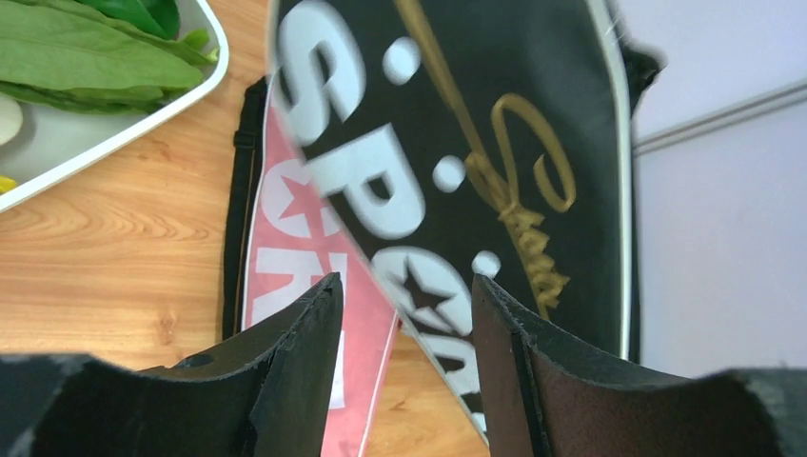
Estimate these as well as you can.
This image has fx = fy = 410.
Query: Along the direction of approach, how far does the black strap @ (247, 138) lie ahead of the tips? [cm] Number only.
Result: 29.3
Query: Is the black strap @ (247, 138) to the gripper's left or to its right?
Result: left
